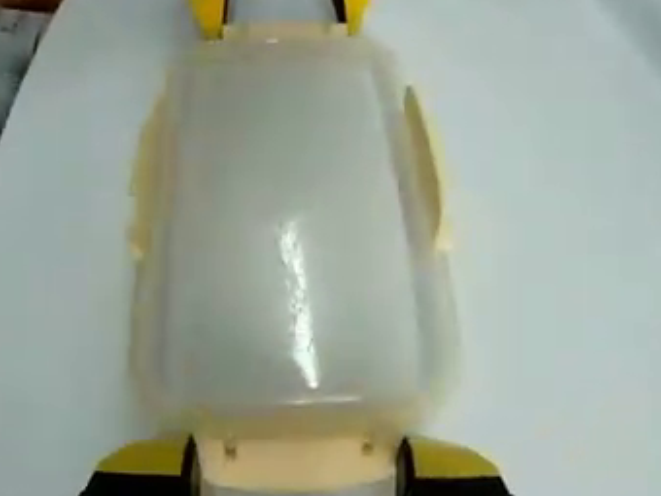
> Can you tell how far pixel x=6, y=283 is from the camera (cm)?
13.3
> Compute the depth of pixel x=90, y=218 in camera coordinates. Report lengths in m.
0.149
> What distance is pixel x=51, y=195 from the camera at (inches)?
6.0
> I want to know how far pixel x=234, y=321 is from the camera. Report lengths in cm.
13.7
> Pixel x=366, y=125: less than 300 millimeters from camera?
Yes
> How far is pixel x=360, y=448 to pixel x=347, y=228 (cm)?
7.9
